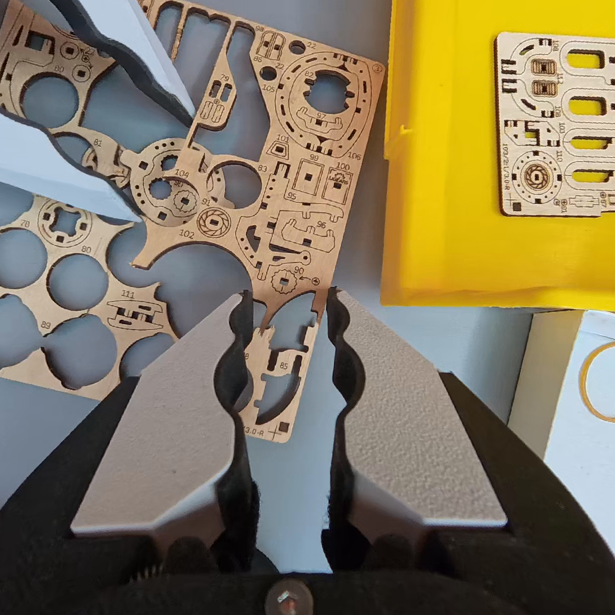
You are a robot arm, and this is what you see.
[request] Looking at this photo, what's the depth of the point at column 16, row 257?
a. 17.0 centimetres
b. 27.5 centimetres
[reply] a
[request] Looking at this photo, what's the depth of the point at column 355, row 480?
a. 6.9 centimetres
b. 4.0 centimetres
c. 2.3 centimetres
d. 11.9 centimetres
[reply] a
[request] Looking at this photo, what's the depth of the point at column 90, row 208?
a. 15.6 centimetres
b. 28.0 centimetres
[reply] a
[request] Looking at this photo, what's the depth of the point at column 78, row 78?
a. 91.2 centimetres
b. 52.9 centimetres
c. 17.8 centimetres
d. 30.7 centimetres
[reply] c
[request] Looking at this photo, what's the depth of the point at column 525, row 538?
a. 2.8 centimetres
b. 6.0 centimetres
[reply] b
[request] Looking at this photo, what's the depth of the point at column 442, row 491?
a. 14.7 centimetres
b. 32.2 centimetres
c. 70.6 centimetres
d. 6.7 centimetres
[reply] d
